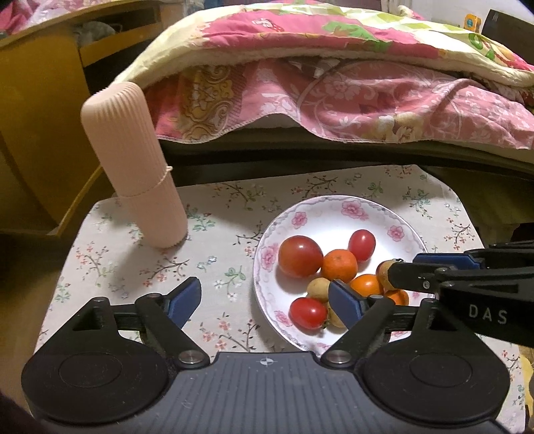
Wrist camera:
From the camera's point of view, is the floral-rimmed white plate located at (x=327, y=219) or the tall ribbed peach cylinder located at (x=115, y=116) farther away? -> I'd go with the floral-rimmed white plate.
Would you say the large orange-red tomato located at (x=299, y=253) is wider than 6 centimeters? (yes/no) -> No.
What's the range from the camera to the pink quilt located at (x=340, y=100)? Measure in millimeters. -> 248 millimeters, roughly.
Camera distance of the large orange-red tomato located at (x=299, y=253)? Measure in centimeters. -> Around 22.1 centimeters.
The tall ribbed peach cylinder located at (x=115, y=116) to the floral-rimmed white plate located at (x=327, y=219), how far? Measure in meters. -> Straight line: 0.235 meters.
